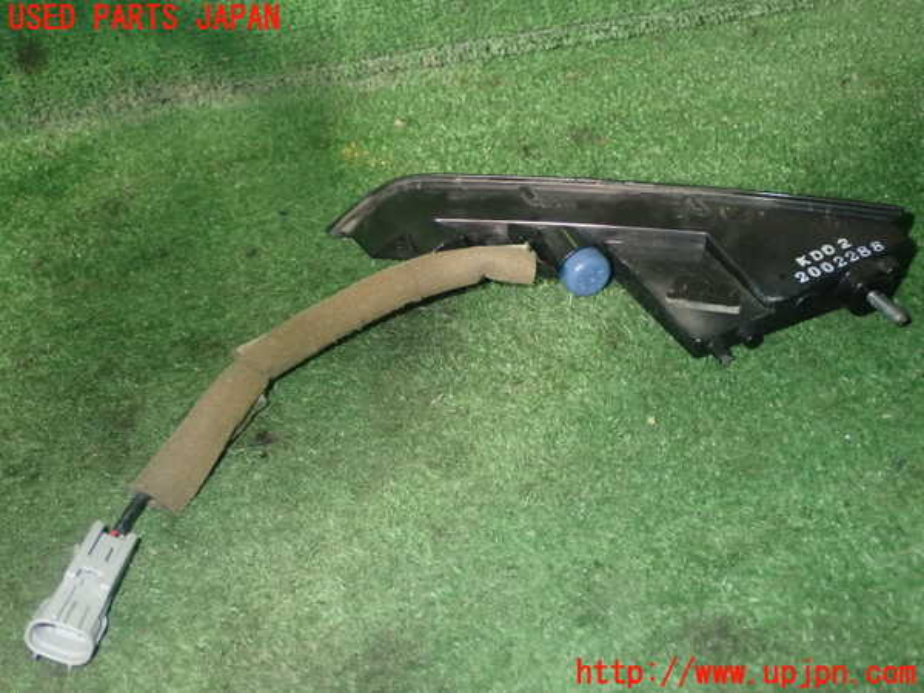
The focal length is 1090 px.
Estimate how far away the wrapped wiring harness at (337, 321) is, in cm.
52.4
